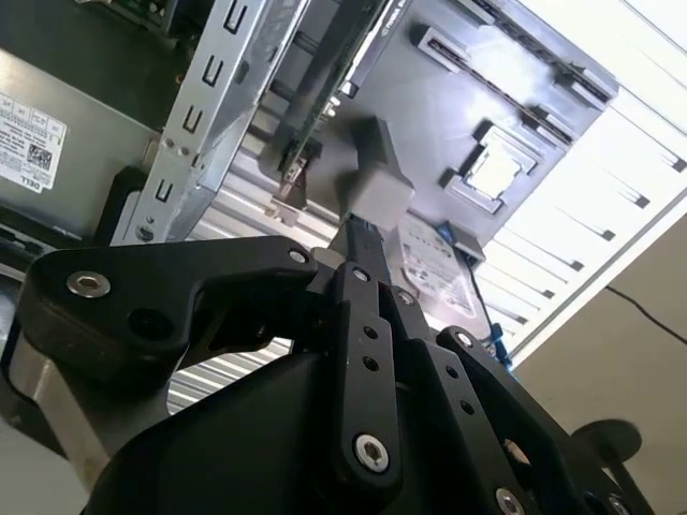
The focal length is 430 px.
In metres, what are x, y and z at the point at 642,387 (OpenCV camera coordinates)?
(1.182, 0.517, 1.656)

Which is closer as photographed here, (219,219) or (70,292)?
(70,292)

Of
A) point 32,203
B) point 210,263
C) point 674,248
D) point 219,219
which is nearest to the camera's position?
point 210,263

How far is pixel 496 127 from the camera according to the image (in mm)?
328

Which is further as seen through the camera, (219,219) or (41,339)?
(219,219)

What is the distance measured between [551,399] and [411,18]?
1.77m

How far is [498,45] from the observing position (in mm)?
307

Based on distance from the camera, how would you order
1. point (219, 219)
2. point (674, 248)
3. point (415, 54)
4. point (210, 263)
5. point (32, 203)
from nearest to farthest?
point (210, 263) → point (32, 203) → point (415, 54) → point (219, 219) → point (674, 248)

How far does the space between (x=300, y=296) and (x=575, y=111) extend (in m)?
0.32

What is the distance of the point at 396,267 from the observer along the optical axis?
28.5 cm

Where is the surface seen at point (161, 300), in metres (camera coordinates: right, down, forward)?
(-0.032, 0.008, 0.075)

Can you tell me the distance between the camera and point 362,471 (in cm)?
5.8

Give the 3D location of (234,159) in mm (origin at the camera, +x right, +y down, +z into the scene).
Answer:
(-92, -83, 361)

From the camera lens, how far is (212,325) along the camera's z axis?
0.10 metres

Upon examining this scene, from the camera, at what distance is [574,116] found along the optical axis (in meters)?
0.33

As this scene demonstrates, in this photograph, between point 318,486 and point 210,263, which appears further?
point 210,263

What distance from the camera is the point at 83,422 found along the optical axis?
2.47 inches

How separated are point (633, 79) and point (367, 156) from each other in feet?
0.74

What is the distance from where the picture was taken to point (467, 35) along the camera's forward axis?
0.995ft

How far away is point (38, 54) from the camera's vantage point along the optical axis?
0.628 feet

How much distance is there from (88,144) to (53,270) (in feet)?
0.52

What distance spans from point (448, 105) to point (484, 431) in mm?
298

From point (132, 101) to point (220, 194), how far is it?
17.3cm
